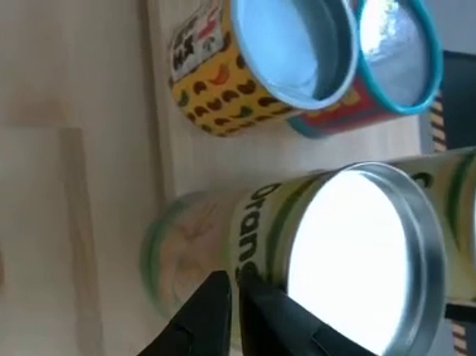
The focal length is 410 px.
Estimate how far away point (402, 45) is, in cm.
19.8
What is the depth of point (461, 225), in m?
0.146
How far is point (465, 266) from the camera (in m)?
0.148
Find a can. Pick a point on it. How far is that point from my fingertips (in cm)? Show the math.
Where the fingertips would meet: at (243, 294), depth ≈ 10.9 cm
Can: at (263, 54), depth ≈ 15.4 cm
Ahead = object depth − fingertip depth = 15.4 − 10.9 = 4.5 cm
Right of the fingertips ≈ 1.2 cm
Down from the fingertips ≈ -8.2 cm
Distance = √(ahead² + right² + down²) = √(4.5² + 1.2² + (-8.2)²) = 9.4 cm
